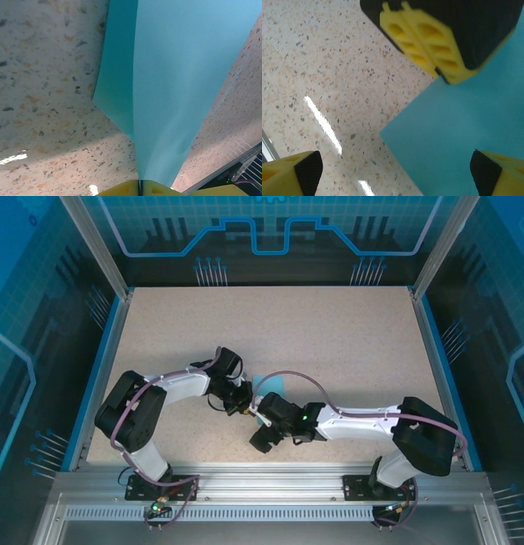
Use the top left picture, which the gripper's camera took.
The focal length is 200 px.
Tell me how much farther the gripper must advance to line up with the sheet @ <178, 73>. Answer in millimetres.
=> about 30 mm
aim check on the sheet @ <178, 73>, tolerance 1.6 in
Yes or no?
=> no
